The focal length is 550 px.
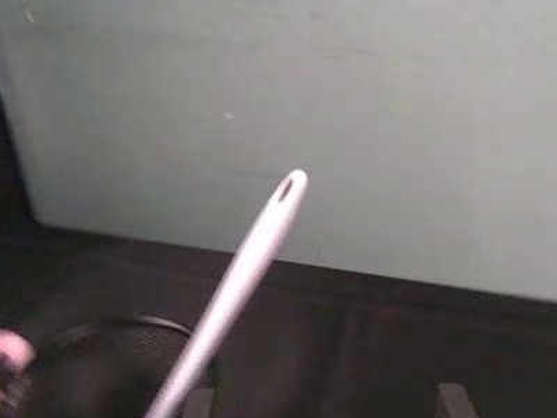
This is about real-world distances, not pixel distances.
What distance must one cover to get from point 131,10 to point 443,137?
1.517 feet

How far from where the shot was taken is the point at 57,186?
1003 mm

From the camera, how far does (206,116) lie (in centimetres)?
81.3

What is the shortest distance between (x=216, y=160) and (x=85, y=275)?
383 mm

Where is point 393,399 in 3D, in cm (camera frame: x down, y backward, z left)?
(12.5, -36.1, -7.6)

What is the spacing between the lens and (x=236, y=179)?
854 mm

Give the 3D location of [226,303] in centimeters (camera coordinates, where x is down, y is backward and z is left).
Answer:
(3.7, -21.8, 2.1)

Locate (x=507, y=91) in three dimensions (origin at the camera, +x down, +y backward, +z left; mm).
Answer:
(-141, -645, -273)

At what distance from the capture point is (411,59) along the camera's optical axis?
667 millimetres

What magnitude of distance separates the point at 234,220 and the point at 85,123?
0.960 feet

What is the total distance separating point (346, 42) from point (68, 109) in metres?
0.480

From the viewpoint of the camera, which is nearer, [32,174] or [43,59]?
[43,59]

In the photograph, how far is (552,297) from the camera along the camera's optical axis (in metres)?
0.764

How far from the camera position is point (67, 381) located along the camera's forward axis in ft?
0.858

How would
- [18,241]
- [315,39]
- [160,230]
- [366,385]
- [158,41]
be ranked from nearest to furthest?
[366,385] → [18,241] → [315,39] → [158,41] → [160,230]

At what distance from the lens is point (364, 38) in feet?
2.212

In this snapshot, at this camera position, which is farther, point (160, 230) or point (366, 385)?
point (160, 230)

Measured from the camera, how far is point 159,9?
2.460 feet

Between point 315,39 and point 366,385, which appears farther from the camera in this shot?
point 315,39

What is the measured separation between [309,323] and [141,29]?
1.760 feet

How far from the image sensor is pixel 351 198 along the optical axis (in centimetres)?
79.9

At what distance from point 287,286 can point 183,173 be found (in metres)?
0.464

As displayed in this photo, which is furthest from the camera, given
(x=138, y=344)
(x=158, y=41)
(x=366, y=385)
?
(x=158, y=41)
